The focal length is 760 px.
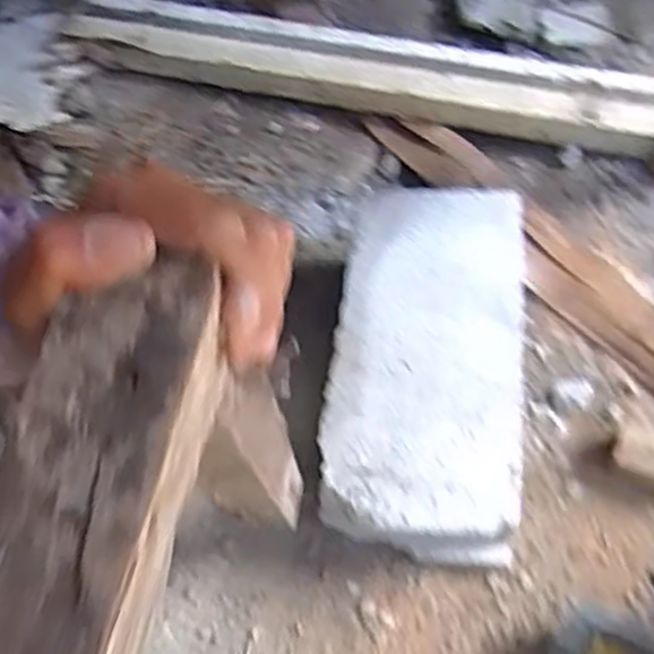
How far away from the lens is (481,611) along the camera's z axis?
770mm

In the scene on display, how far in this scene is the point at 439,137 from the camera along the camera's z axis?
103.0cm

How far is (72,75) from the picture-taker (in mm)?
1145

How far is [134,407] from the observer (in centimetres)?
24.2

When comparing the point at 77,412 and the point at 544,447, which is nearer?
the point at 77,412

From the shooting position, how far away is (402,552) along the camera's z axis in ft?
2.622

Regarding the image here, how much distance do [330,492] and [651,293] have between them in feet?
1.557

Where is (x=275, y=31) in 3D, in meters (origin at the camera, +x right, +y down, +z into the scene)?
(-0.073, -0.441, 1.112)

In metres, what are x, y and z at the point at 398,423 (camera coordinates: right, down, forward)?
(0.074, 0.094, 0.752)

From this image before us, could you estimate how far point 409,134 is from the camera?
103.8 centimetres

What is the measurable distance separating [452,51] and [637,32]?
1.024ft

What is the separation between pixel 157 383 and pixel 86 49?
104.3cm

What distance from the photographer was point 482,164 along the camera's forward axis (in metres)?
1.019

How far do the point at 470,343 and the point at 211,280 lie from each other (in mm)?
560

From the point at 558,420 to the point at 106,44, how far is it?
2.760 feet

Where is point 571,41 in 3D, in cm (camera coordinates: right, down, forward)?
(37.7, -43.9, 110.0)

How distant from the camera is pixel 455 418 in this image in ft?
2.437

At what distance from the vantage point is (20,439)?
0.241 m

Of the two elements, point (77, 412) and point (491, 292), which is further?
point (491, 292)

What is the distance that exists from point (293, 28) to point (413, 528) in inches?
30.04
